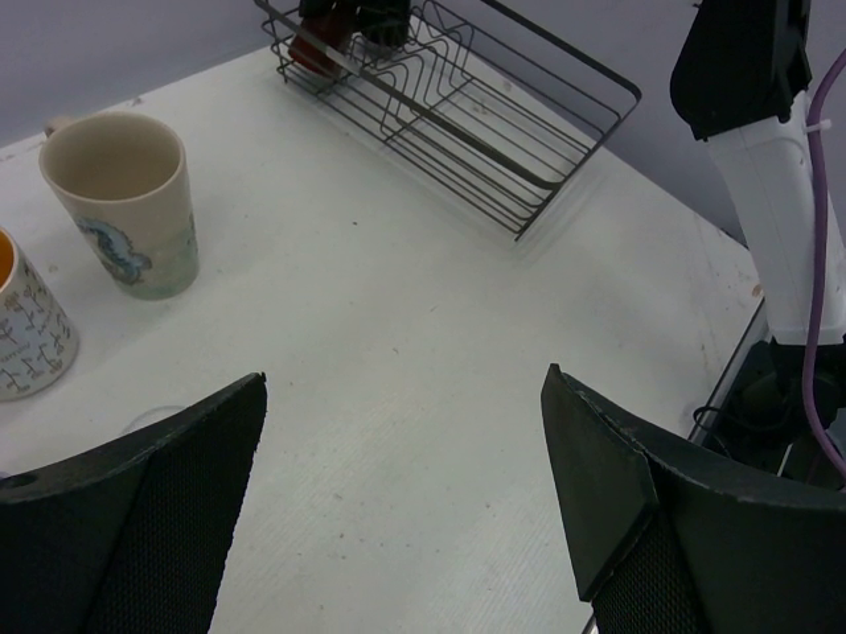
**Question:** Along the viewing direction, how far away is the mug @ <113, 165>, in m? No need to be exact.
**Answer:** 0.41 meters

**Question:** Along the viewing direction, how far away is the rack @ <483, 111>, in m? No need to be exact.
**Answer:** 0.71 meters

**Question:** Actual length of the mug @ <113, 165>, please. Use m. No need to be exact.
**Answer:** 0.15 meters

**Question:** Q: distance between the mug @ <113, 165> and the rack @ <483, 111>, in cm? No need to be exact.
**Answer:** 48 centimeters

